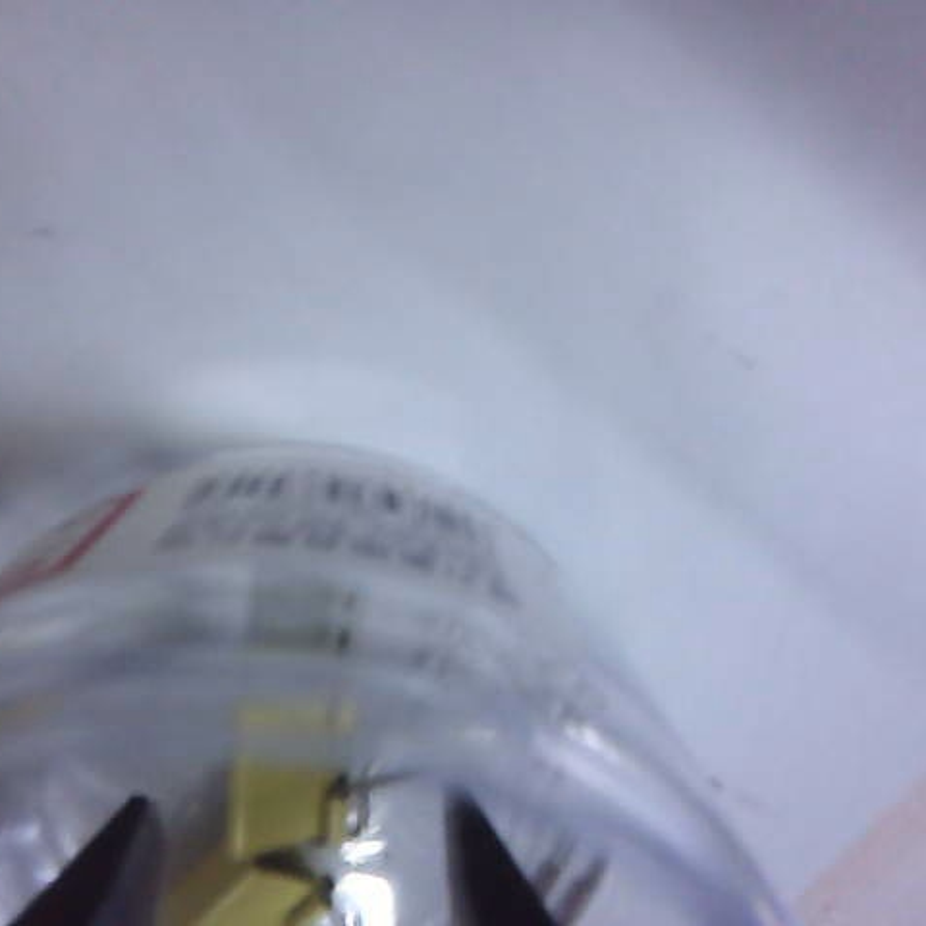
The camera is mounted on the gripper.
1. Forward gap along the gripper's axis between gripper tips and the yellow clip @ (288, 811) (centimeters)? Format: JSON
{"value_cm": 2.0}
